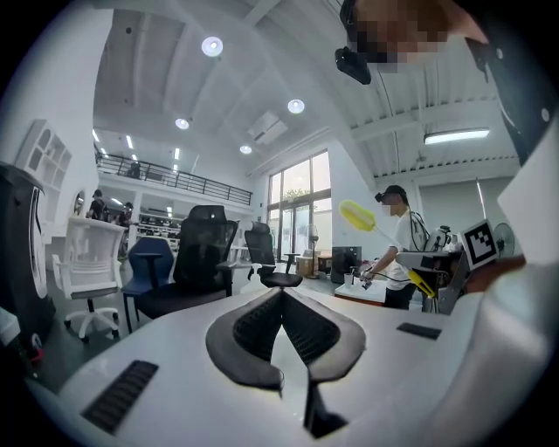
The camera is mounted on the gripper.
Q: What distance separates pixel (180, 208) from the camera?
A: Somewhere near 4545 millimeters.
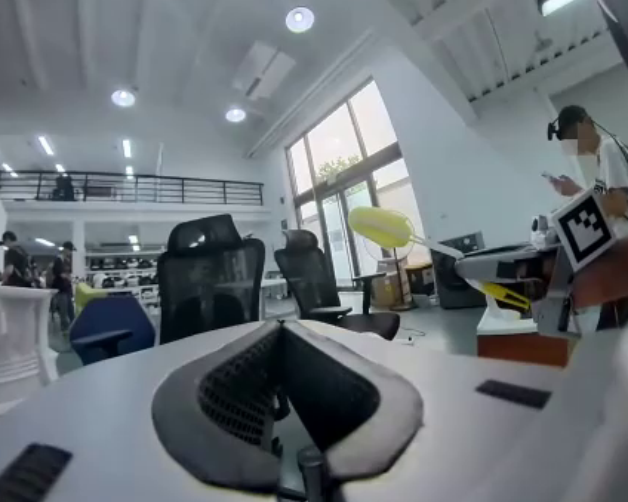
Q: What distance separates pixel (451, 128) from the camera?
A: Somewhere near 2832 millimeters.
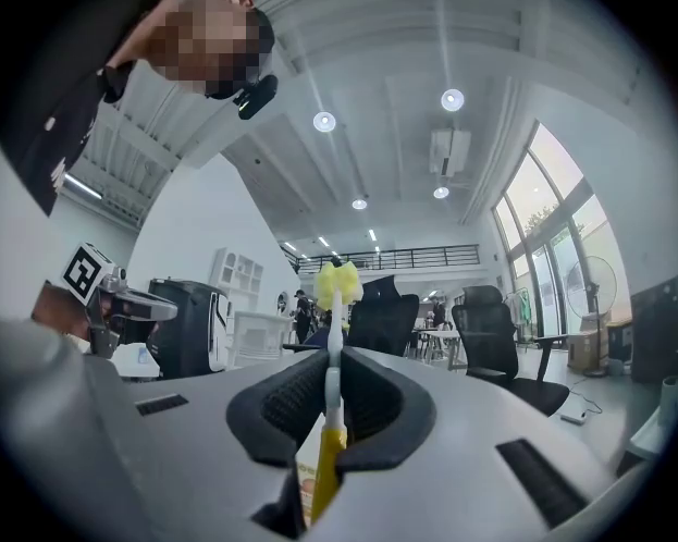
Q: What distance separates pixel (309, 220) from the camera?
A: Somewhere near 5934 millimeters.
